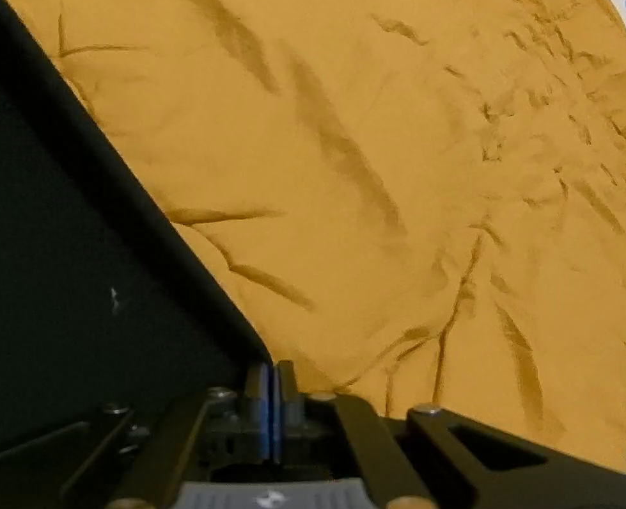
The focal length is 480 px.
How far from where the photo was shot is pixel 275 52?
11.15 inches

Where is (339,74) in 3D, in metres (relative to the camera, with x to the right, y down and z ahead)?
(0.020, -0.122, 0.308)

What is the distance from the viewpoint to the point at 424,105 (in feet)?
1.17

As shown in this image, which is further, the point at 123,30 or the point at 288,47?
the point at 288,47

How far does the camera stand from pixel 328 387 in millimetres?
205

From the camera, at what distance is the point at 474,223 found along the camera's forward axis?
32.2 centimetres

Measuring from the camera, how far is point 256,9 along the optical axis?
295mm

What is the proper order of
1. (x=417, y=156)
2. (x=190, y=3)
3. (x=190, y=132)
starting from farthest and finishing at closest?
(x=417, y=156)
(x=190, y=3)
(x=190, y=132)

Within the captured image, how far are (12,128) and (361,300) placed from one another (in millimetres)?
178

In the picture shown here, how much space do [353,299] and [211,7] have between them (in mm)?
206

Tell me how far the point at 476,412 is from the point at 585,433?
14.8 centimetres

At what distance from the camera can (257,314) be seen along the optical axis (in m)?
0.20

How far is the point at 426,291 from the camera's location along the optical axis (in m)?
0.26

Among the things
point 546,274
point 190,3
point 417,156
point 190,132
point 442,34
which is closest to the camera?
point 190,132

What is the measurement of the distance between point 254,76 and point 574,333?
33.0 centimetres

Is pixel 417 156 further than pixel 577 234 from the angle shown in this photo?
No

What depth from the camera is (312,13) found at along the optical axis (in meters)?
0.34

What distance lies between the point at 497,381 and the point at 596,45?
1027mm

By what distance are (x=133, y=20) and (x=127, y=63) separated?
1.56 inches

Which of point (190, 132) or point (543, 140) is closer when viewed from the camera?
point (190, 132)

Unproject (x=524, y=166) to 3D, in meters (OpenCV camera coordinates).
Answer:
(0.217, -0.089, 0.448)

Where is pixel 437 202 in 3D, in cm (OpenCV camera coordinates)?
(8.2, -3.4, 30.4)

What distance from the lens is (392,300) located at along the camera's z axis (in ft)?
0.81
